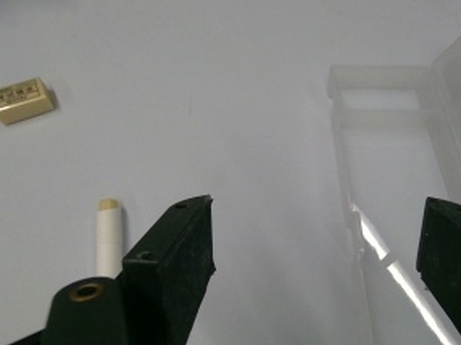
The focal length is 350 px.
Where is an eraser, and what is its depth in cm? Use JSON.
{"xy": [21, 100], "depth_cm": 22.8}
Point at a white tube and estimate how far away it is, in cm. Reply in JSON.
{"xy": [110, 221], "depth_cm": 18.9}
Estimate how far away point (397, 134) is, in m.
0.242
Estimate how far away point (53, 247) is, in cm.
19.2
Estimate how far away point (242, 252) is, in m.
0.194
